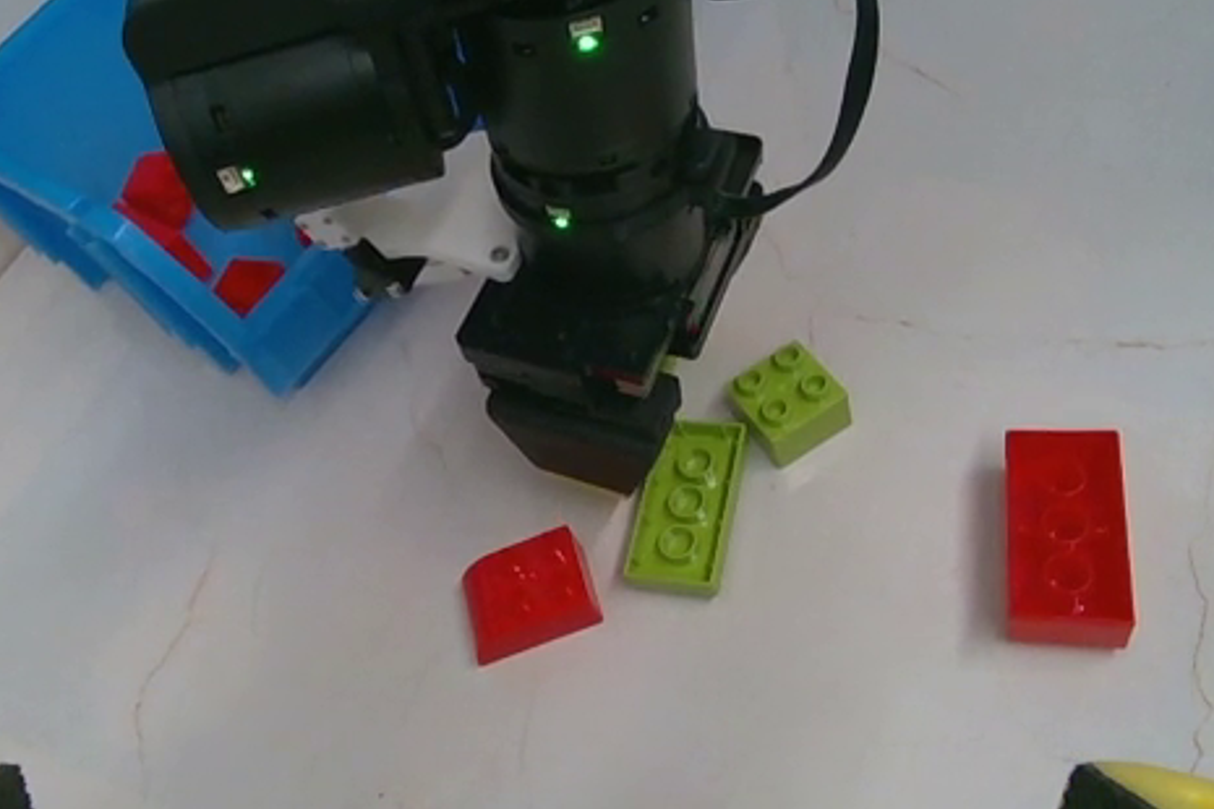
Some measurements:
the red sloped lego seen at (533, 591) width estimate	4.6 centimeters.
the small green lego seen at (792, 400) aperture needed	3.3 centimeters.
the red brick maximum length	6.6 centimeters.
range to the flat green lego seen at (685, 504)	36.0 centimeters.
less depth (the small green lego seen at (792, 400) vs the red brick)	The red brick.
